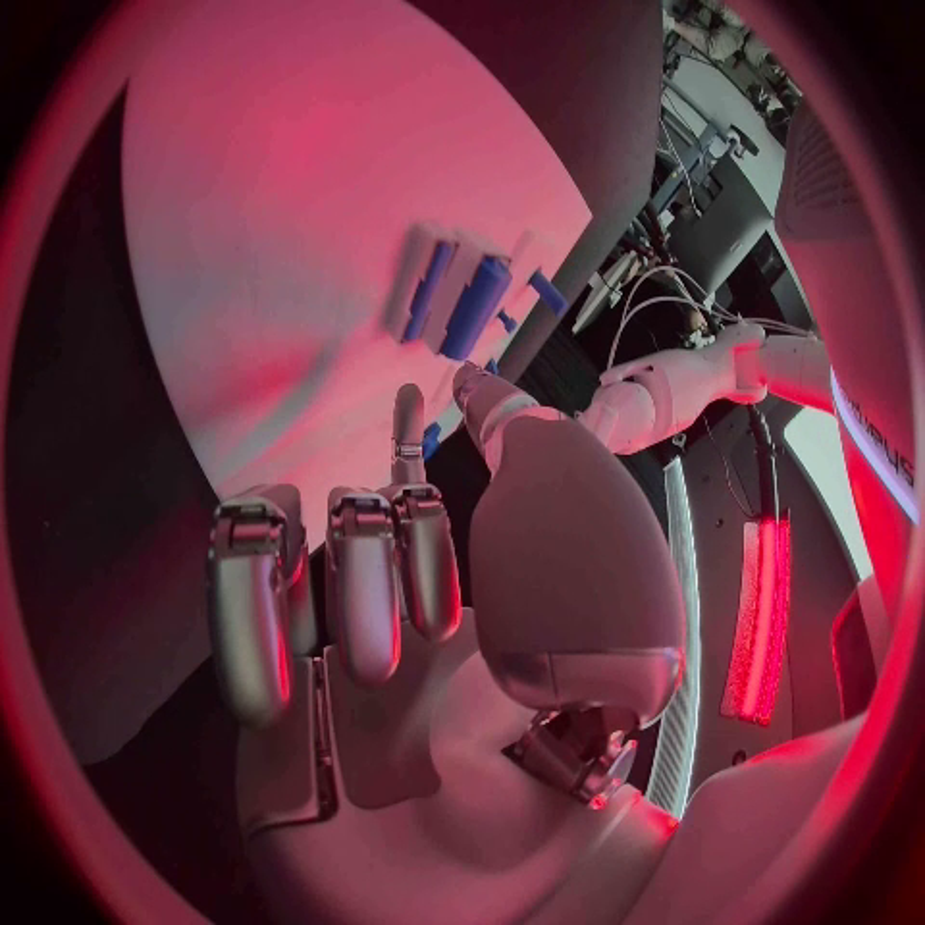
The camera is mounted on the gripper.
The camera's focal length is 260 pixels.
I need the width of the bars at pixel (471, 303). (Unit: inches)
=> Looks like 0.9 in.
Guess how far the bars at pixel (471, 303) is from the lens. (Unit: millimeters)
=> 143 mm.
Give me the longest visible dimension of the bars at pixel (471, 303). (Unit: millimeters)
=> 60 mm, roughly.
